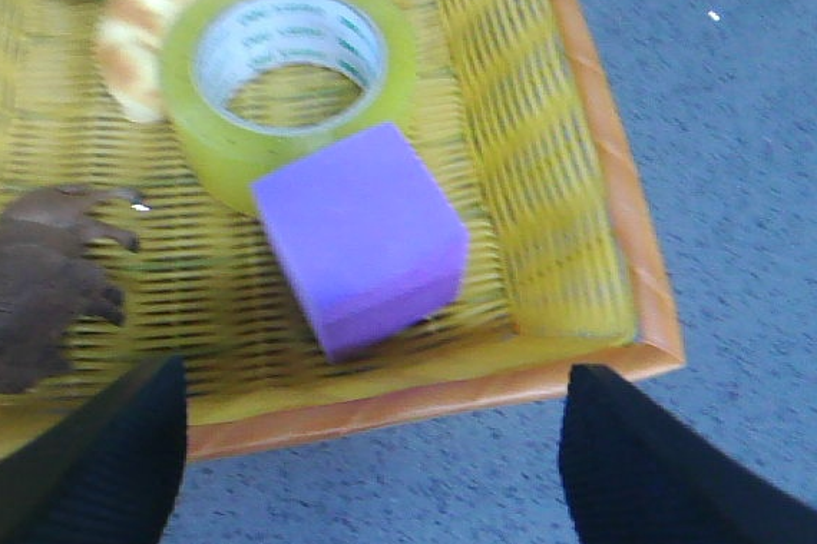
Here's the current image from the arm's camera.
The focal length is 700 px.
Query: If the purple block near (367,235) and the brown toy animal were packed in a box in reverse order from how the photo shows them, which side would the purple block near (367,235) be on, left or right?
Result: left
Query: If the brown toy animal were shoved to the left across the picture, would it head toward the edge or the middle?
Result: the edge
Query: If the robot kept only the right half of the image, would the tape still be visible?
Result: no
